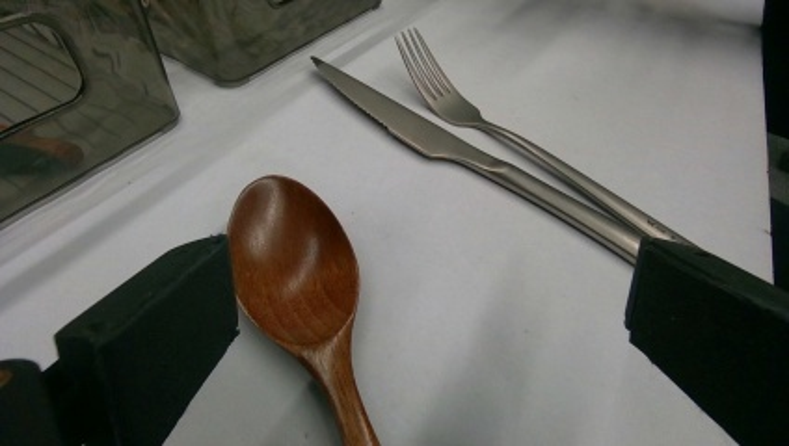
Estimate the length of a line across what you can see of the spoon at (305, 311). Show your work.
True size ≈ 3.3 cm
Edge pixels: (250, 318), (356, 306)
Size in the image = √((356 − 250)² + (318 − 306)²) = 107 px
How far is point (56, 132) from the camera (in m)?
0.15
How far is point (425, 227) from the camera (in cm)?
16.9
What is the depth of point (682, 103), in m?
0.26
